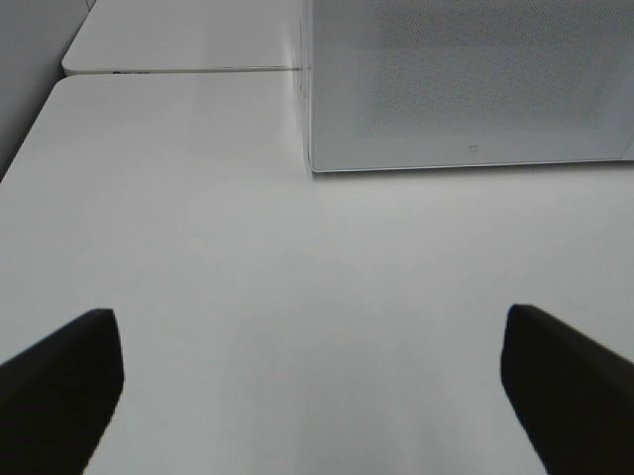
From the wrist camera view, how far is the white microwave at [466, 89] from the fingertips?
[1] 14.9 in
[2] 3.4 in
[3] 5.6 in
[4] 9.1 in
[1] 14.9 in
